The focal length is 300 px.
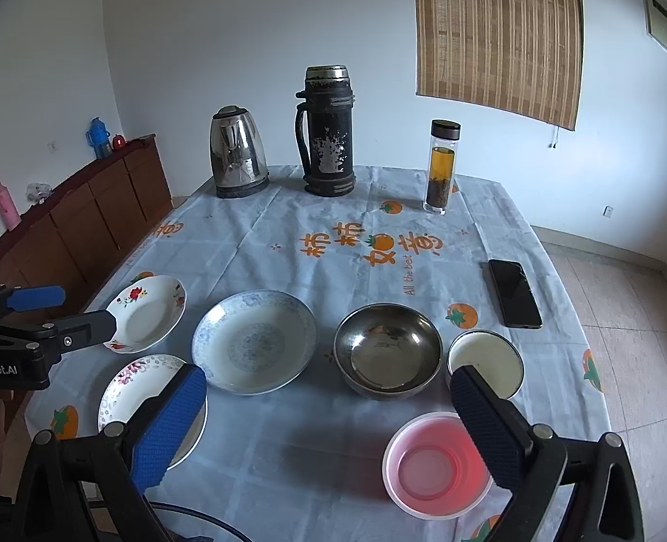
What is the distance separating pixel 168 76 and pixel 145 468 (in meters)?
2.637

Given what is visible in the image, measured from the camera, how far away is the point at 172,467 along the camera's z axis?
0.836 feet

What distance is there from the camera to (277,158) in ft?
6.854

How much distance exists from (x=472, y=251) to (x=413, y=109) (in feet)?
5.011

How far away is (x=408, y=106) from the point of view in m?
1.660

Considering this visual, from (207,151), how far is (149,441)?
8.269 ft

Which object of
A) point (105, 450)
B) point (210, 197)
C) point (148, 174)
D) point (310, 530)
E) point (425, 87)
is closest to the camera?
point (105, 450)

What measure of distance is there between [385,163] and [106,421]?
2.053m

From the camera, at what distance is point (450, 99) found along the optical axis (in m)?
1.569

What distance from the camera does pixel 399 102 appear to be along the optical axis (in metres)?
1.654

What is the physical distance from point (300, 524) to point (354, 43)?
209.9 cm

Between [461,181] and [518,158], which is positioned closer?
[461,181]

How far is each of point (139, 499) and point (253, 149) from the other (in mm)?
816

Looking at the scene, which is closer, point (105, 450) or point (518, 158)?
point (105, 450)

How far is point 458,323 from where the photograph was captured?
418mm

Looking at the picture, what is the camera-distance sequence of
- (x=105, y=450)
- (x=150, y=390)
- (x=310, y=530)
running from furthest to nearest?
(x=150, y=390) → (x=310, y=530) → (x=105, y=450)

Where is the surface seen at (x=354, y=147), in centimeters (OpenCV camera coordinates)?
(14.8, -86.3, 192.4)

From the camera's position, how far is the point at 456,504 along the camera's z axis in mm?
203

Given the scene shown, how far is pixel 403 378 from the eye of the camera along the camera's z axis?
0.322 meters

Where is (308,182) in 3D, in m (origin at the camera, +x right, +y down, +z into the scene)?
(-0.066, -0.234, 0.753)

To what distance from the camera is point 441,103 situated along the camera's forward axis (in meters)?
1.592

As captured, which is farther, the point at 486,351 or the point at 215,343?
the point at 215,343

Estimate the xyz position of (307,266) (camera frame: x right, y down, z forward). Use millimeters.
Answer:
(-47, -8, 528)
